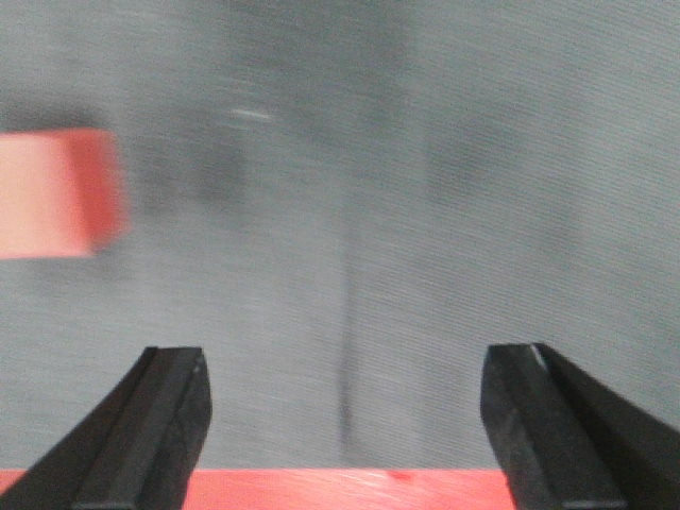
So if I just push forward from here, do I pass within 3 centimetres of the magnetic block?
no

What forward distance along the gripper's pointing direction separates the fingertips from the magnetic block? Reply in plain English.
Approximately 4.1 centimetres.

